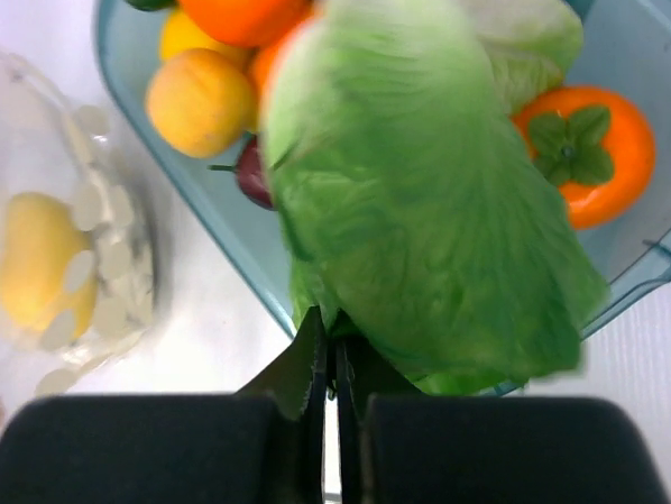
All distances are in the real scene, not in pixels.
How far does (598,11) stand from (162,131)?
0.815 ft

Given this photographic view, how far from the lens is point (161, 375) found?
38.9cm

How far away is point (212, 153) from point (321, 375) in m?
0.23

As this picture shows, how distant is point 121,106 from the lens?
0.30 m

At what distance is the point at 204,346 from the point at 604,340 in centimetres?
30.0

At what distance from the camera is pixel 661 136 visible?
267 mm

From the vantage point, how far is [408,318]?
0.12m

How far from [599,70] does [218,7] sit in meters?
0.23

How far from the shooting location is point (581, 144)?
229 millimetres

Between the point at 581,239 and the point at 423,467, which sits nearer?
the point at 423,467

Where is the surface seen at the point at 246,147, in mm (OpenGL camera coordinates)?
(-59, 68, -290)

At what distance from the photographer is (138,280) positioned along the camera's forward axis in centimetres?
35.1

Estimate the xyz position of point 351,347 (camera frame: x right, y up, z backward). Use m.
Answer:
(0.004, -0.023, -0.105)

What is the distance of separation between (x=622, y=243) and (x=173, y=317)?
1.137 ft

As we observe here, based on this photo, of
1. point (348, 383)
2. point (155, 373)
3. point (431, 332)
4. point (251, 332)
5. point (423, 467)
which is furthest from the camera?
point (155, 373)

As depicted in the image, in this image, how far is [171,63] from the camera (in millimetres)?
267

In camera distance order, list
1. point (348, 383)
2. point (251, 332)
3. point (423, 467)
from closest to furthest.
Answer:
point (423, 467), point (348, 383), point (251, 332)

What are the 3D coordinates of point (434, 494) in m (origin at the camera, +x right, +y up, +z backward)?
(0.007, -0.017, -0.030)

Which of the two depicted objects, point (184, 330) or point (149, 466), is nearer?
point (149, 466)

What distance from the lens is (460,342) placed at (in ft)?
0.40

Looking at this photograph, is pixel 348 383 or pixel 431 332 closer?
pixel 348 383

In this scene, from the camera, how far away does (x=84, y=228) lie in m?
0.28

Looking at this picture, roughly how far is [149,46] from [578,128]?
286mm
